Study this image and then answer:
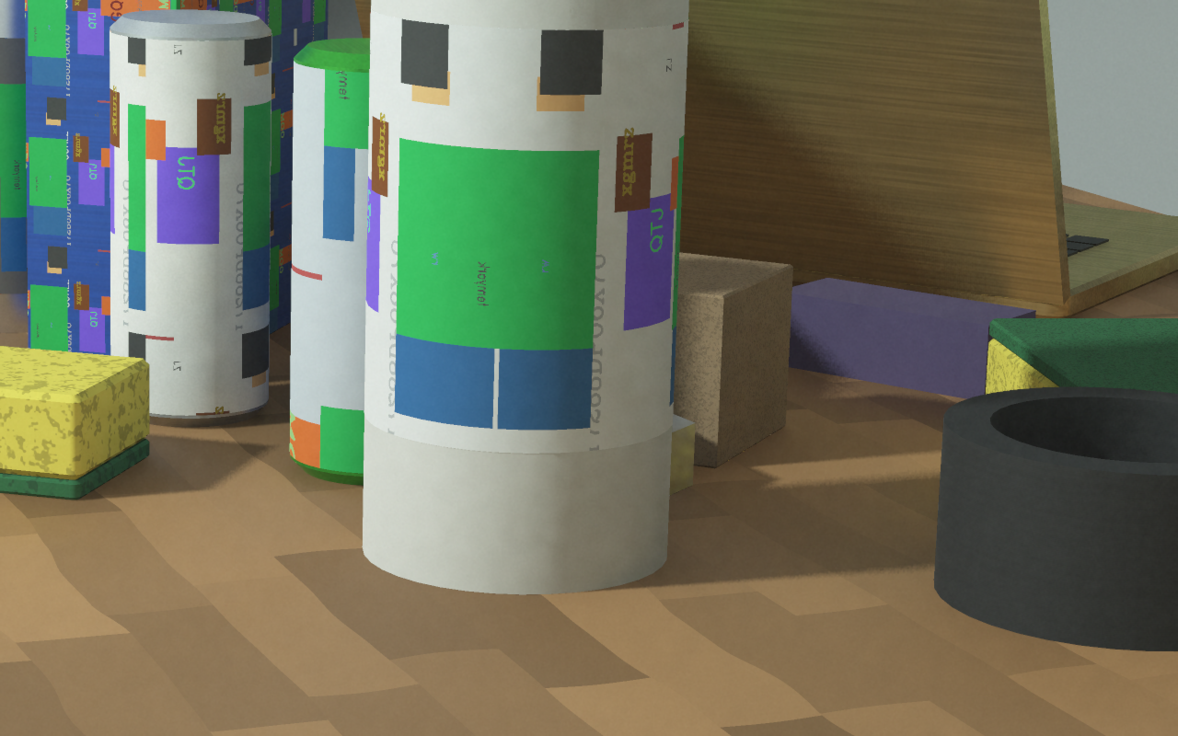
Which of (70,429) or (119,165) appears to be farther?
(119,165)

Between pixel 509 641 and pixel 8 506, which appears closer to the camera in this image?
pixel 509 641

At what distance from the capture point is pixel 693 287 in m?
0.951

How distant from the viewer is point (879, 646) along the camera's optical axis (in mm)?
776

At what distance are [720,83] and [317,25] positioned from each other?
0.580ft

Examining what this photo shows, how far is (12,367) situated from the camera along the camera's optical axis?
0.917 meters

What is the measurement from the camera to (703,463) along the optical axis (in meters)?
0.952

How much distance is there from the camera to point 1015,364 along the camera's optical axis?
38.22 inches

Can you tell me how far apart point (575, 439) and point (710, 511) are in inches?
4.26

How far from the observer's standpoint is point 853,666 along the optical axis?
75.9 centimetres

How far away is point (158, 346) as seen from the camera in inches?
38.31

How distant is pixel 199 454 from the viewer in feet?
3.112

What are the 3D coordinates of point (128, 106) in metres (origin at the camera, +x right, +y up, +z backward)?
(-0.150, 0.085, -0.962)

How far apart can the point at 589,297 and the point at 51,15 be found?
304 mm

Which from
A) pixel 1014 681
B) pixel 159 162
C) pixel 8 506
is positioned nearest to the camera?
pixel 1014 681

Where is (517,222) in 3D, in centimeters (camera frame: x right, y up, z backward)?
(-1.9, 3.9, -78.8)

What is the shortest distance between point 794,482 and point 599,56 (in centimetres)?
20.5
